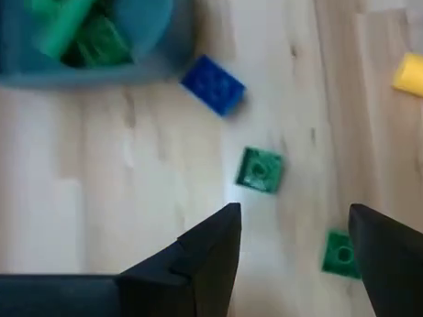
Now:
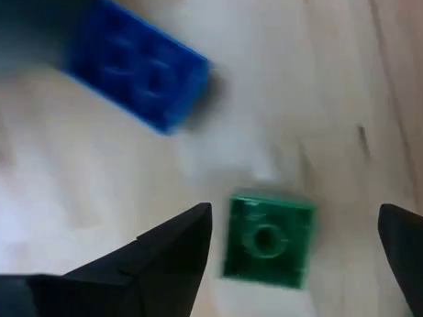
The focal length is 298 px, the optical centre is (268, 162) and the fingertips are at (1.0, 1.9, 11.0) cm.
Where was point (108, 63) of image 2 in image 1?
[200, 82]
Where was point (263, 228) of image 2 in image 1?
[258, 161]
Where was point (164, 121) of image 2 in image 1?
[221, 110]
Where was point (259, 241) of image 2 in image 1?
[254, 170]
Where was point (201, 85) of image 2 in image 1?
[240, 97]
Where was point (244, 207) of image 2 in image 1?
[251, 151]
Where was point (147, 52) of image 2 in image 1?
[218, 79]
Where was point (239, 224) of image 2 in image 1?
[246, 160]
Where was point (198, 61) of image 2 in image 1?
[240, 86]
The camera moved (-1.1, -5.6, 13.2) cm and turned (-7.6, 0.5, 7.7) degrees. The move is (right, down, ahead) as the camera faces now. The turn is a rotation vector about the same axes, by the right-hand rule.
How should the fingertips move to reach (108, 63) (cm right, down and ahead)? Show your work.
Match in image 1: (200, 82)
Lens distortion: small
With the camera's turn undone = (200, 82) rotated by (7.6, -0.5, -7.7) degrees = (181, 48)
Parallax in x = 181 - 108 = 73 px
Pixels from centre = 181 - 268 = -87 px
Depth = (focal length · move right - pixels from centre · move ahead) / parallax = (298 · (-1.1) - (-87) · 13.2) / 73 = (-327.8 - (-1148.4)) / 73 = 820.6 / 73 = 11.2 cm
Right of the camera = (x - centre x) · depth / focal length = (108 - 268) · 11.2 / 298 = -6.0 cm
Down from the camera = (y - centre y) · depth / focal length = (63 - 162) · 11.2 / 298 = -3.7 cm
Offset = (right, down, depth) - fingertips = (-6.0, -3.7, 11.2) - (1.0, 1.9, 11.0) = (-7.0, -5.6, 0.2) cm
Between the fingers? no
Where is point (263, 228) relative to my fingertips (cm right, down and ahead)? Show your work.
Match in image 1: (258, 161)
Lens distortion: small
With the camera's turn undone = (258, 161) rotated by (7.6, -0.5, -7.7) degrees = (253, 123)
Parallax in y = 123 - 228 = -105 px
Pixels from centre = 123 - 162 = -39 px
Depth = (focal length · move down - pixels from centre · move ahead) / parallax = (298 · (-5.6) - (-39) · 13.2) / (-105) = (-1668.8 - (-514.8)) / (-105) = -1154 / (-105) = 11.0 cm
Right of the camera = (x - centre x) · depth / focal length = (263 - 268) · 11.0 / 298 = -0.2 cm
Down from the camera = (y - centre y) · depth / focal length = (228 - 162) · 11.0 / 298 = 2.4 cm
Offset = (right, down, depth) - fingertips = (-0.2, 2.4, 11.0) - (1.0, 1.9, 11.0) = (-1.2, 0.5, 0.0) cm
Between the fingers? yes
